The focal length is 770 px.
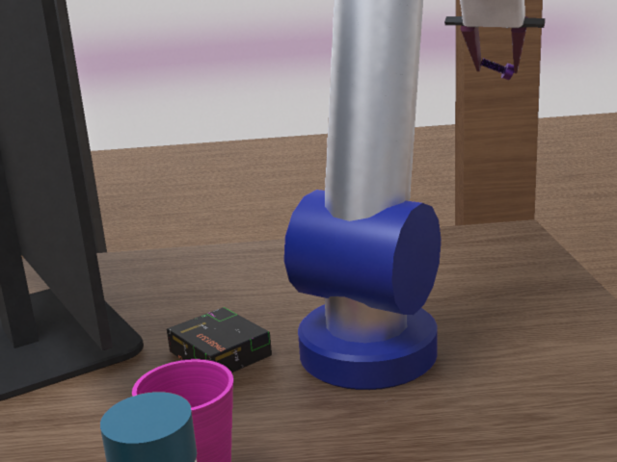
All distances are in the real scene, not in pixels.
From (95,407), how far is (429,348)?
307 mm

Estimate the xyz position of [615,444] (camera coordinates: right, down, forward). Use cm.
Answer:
(23.8, 16.5, 59.7)

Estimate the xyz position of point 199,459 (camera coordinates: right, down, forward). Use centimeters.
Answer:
(-7.6, 15.9, 53.5)

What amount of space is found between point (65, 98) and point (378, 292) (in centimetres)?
30.2

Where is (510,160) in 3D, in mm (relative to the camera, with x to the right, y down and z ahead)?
(442, -155, 1688)

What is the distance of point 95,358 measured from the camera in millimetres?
761

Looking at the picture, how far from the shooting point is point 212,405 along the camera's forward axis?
0.52 meters

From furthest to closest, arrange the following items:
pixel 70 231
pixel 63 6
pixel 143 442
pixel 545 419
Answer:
pixel 63 6, pixel 545 419, pixel 70 231, pixel 143 442

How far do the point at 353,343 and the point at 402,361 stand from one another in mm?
49

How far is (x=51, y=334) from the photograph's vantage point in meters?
0.82

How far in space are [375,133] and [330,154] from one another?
0.05 m

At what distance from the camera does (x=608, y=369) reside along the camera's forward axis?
701mm

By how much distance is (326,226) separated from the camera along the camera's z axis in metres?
0.68

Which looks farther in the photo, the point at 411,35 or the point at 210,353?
the point at 210,353

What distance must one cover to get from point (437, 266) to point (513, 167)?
103.7 cm

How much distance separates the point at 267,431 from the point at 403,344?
5.79 inches

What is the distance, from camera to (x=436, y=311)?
0.83 meters

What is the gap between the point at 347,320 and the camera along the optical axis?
702 mm

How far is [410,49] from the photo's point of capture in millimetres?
656

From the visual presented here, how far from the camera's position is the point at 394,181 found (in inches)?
26.40

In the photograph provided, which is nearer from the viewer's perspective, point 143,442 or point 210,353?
point 143,442

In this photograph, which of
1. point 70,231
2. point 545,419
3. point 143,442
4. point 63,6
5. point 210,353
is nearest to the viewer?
point 143,442
